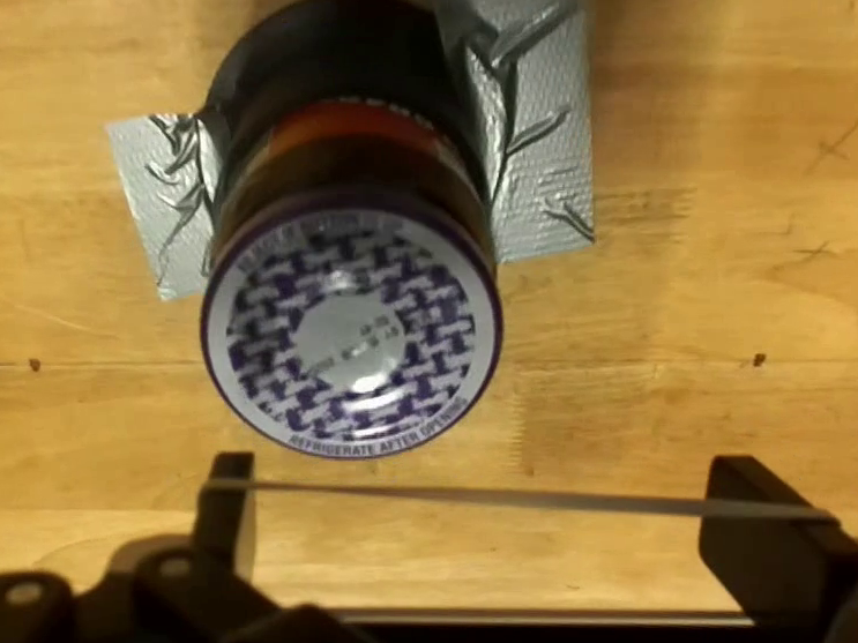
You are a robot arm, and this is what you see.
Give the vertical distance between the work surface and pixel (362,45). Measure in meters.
0.03 metres
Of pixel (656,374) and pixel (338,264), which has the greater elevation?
Pixel (338,264)
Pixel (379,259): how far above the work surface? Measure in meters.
0.14 metres
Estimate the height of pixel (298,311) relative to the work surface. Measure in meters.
0.14 metres
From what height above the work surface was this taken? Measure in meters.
0.30 metres
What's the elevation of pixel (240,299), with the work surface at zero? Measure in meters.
0.14 metres
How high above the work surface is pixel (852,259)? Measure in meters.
0.00 metres
